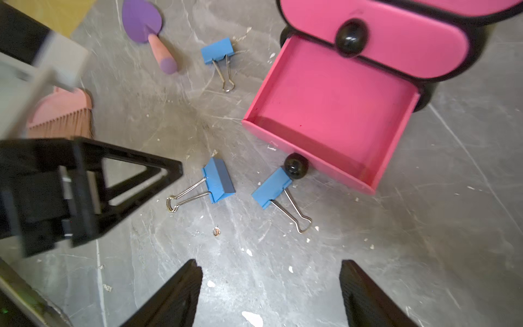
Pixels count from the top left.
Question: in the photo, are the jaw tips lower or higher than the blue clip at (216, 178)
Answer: lower

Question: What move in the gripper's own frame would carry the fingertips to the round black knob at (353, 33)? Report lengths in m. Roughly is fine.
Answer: 0.08 to the right / 0.11 up / 0.14 forward

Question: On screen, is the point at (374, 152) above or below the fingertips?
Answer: above

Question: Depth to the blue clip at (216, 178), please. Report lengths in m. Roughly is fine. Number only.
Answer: 0.25

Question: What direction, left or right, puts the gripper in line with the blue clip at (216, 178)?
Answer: left

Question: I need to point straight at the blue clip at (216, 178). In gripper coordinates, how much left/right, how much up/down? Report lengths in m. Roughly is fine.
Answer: 0.07 to the left / 0.04 down

